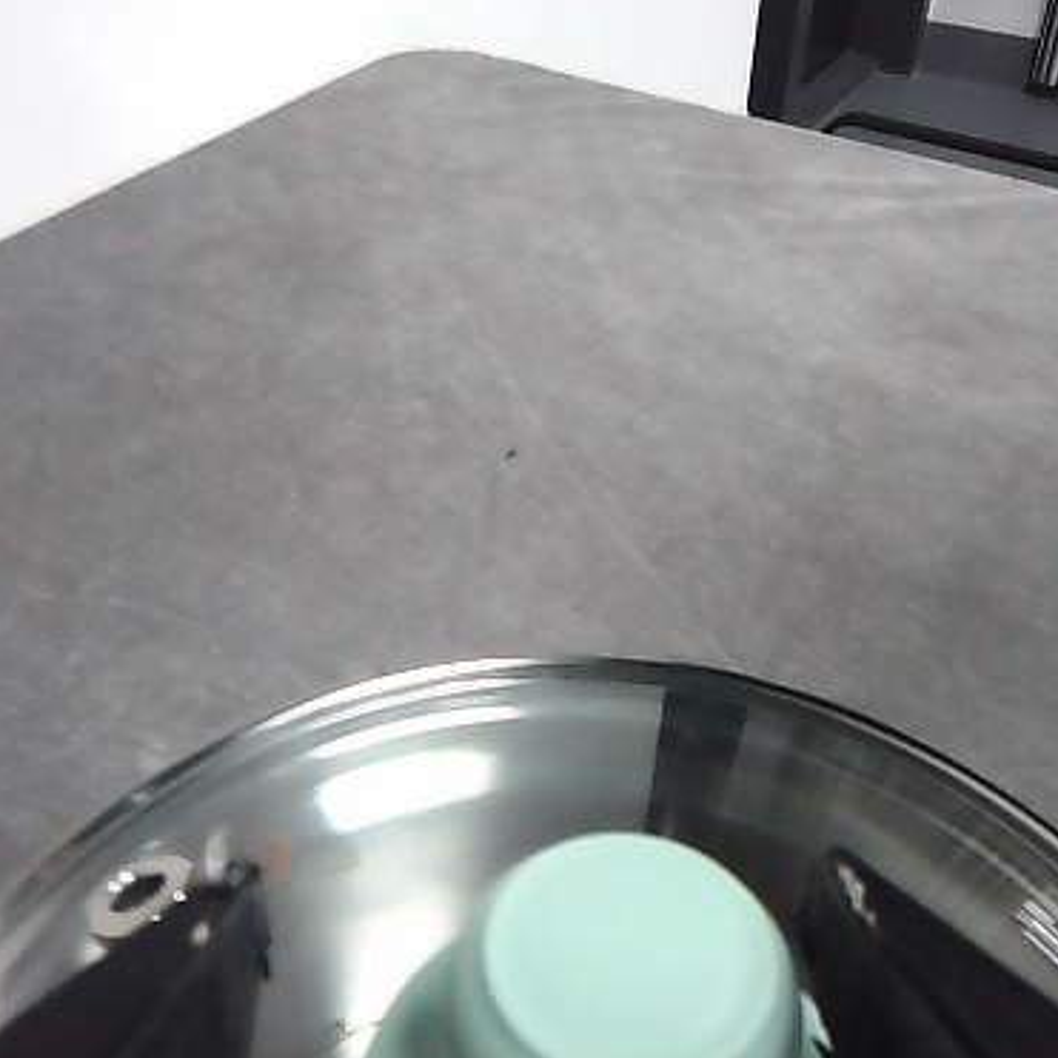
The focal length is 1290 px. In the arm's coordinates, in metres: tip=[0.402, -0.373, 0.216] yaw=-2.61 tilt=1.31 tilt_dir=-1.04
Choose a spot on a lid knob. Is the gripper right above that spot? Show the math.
Lid knob: at (634, 971)
Going straight down, the gripper lands at: (550, 897)
Gap right in the image ≈ 0.006 m
Gap up in the image ≈ -0.013 m
Image right, in the arm's axes = (cos(yaw), sin(yaw)) = (cos(-2.61), sin(-2.61)) = (-0.862, -0.507)
Image up, in the arm's axes = (-sin(yaw), cos(yaw)) = (0.507, -0.862)
Move = gap right * image right + gap up * image up = 0.006 * (-0.862, -0.507) + (-0.013) * (0.507, -0.862) = (-0.012, 0.008) m
Target = tip + move = (0.402, -0.373) + (-0.012, 0.008) = (0.390, -0.365) m
Length of the move = sqrt((-0.012)^2 + 0.008^2) = 0.014 m
Lined up (within 0.02 m)? 0.014 < 0.02, so yes
